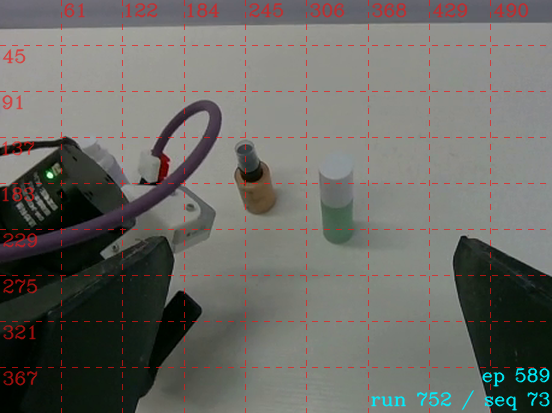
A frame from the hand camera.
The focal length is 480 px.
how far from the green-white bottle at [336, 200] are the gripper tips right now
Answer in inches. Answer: That's about 10.8 in.
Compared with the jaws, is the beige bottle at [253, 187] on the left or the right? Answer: Left, that's it.
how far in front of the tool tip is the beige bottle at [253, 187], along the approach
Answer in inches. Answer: Still 8.9 in.
